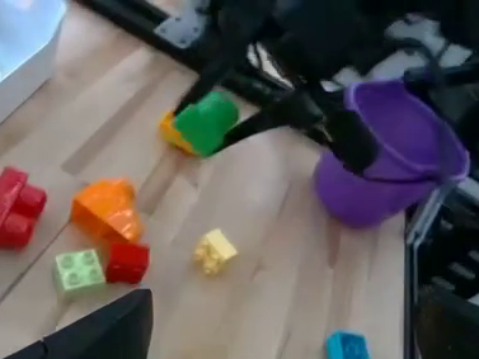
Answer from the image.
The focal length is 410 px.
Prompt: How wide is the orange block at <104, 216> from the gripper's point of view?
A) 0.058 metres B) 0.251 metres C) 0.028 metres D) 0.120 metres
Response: A

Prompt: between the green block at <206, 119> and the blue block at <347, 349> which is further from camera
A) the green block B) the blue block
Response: B

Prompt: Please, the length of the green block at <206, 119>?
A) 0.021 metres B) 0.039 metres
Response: B

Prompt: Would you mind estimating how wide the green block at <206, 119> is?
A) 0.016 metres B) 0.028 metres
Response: B

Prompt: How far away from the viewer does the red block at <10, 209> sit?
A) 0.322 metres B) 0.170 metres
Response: A

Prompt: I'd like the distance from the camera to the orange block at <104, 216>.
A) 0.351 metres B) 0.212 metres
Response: A

